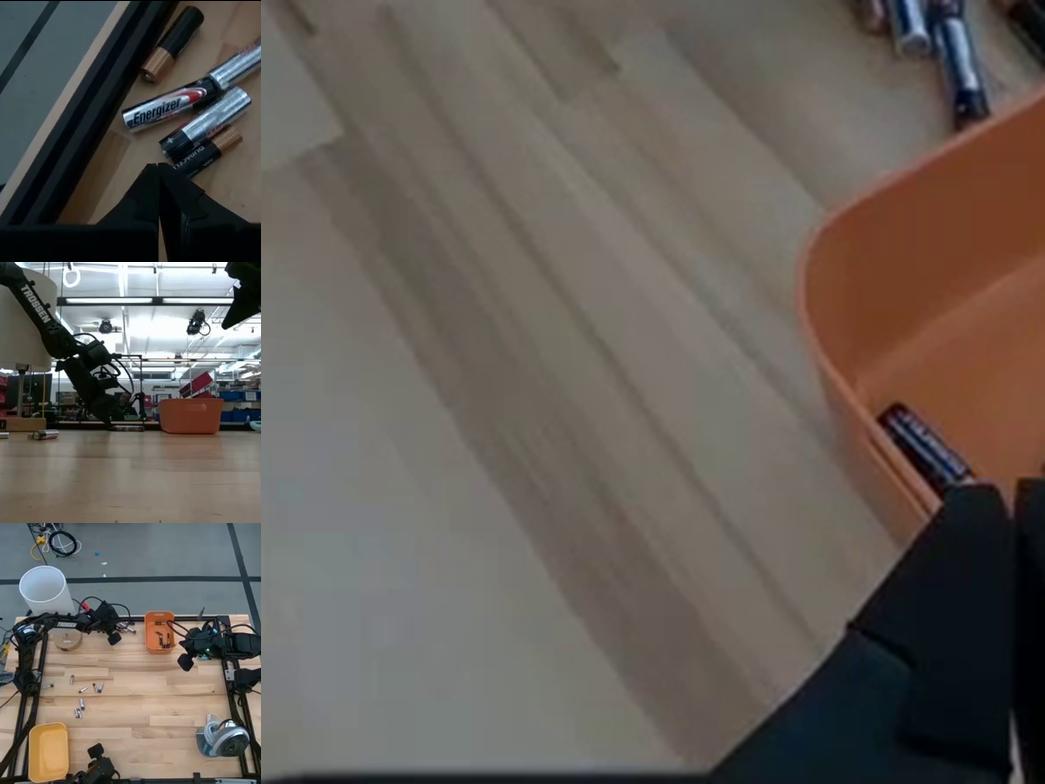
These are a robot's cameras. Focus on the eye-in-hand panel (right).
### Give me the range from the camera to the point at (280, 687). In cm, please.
34 cm

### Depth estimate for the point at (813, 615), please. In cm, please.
33 cm

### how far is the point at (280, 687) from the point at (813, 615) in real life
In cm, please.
15 cm

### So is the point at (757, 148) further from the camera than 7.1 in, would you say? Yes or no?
Yes

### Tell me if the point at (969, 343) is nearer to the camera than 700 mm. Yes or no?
Yes

